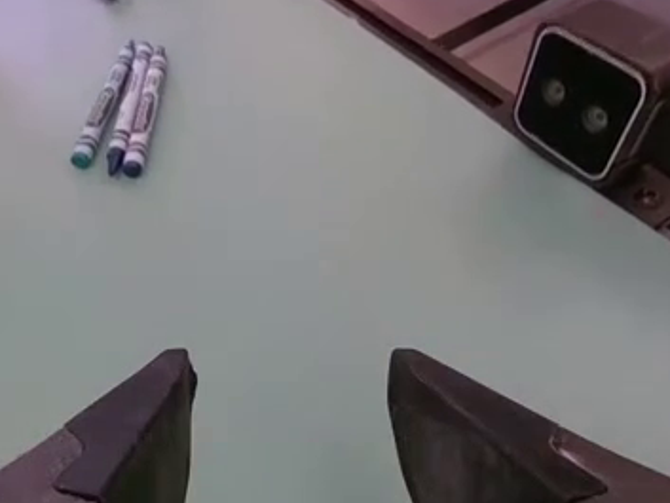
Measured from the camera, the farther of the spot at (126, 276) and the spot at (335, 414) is the spot at (126, 276).
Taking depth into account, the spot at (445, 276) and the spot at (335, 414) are 65mm apart.
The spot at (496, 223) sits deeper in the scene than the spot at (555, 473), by 168mm.
